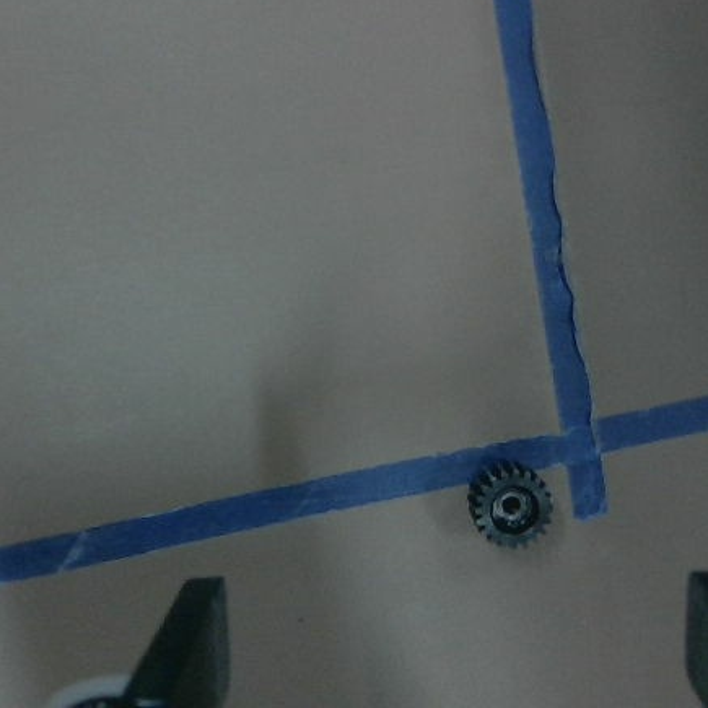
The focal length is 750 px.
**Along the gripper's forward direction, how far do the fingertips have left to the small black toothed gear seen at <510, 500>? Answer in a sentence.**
I'd say 4.5 centimetres.

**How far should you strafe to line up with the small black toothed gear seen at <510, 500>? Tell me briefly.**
Estimate: 1.9 centimetres right.

